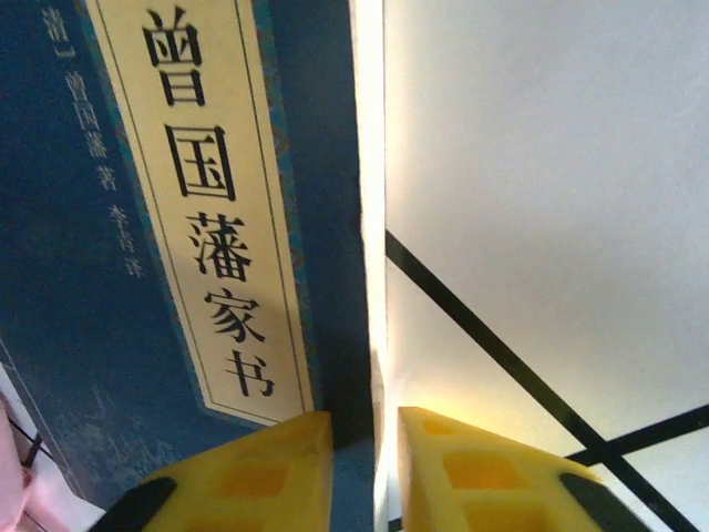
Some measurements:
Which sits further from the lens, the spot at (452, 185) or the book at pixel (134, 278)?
book at pixel (134, 278)
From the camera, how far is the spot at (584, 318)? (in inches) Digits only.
3.0
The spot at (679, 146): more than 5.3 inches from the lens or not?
nope
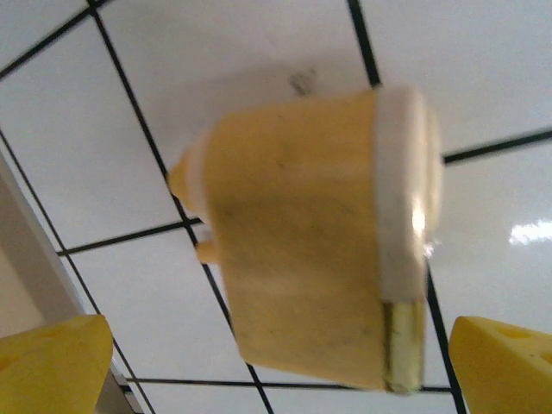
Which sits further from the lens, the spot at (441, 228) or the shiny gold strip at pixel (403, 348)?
spot at (441, 228)
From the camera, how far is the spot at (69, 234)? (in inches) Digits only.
7.9
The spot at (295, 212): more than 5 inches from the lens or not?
nope
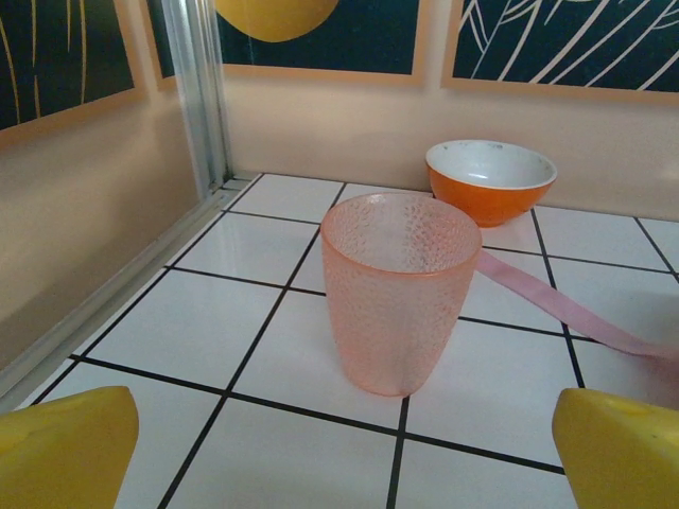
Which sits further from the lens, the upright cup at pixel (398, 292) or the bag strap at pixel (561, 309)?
bag strap
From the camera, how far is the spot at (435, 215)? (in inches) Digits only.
8.7
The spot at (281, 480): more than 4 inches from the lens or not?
yep
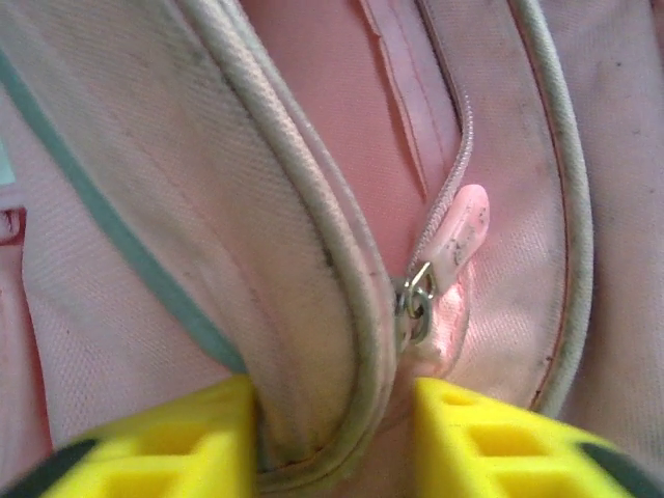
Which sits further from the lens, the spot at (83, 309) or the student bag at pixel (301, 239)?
spot at (83, 309)
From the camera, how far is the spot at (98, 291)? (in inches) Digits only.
3.8
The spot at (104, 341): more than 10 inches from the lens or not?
nope
